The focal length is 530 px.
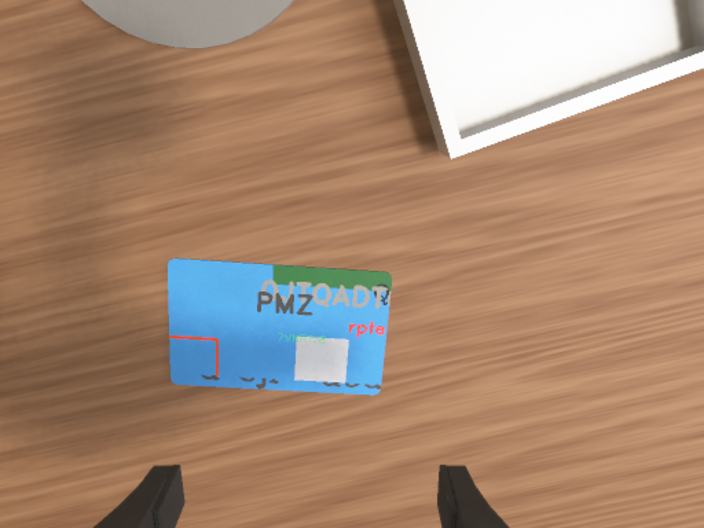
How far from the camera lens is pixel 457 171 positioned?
0.643ft

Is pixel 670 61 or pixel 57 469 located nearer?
pixel 670 61

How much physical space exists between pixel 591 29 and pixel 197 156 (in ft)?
0.47

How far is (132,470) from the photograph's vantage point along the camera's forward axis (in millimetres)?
231

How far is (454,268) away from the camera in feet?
0.68

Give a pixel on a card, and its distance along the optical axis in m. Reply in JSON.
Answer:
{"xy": [277, 326], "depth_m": 0.212}

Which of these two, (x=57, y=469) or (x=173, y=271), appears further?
(x=57, y=469)

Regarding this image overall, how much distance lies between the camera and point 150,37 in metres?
0.18

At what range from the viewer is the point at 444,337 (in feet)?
0.71

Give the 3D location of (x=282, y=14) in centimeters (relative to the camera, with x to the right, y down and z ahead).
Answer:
(-2.3, -8.3, 17.9)

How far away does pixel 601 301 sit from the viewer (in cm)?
21.3

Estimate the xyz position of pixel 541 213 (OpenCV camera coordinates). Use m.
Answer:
(0.071, -0.019, 0.202)

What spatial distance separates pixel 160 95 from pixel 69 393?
0.416 ft

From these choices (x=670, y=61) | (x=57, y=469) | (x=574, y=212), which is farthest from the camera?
(x=57, y=469)

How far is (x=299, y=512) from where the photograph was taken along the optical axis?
240 millimetres

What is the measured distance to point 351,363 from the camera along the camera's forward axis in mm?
218

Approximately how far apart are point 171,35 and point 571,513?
0.26 meters

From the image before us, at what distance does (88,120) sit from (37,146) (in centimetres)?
2.1
